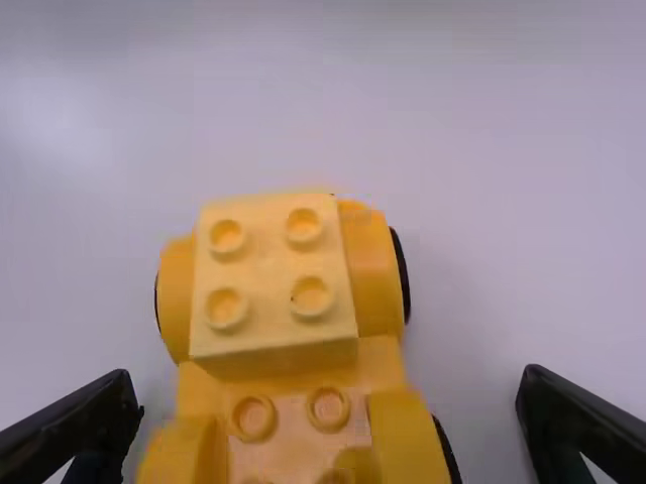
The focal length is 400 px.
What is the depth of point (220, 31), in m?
0.201
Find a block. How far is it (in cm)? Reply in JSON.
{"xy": [273, 313], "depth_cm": 7.5}
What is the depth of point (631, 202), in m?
0.125
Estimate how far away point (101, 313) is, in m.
0.121
